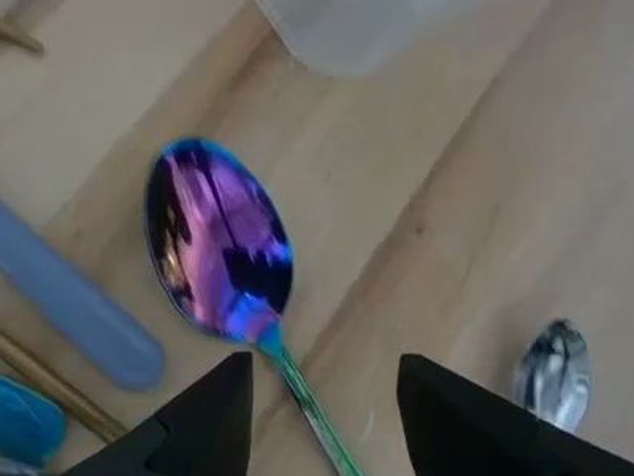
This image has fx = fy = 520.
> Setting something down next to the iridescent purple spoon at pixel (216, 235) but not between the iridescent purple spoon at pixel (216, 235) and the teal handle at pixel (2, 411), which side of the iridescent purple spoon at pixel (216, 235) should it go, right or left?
right
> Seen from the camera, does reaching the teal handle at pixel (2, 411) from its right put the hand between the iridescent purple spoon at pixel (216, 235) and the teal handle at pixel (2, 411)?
yes
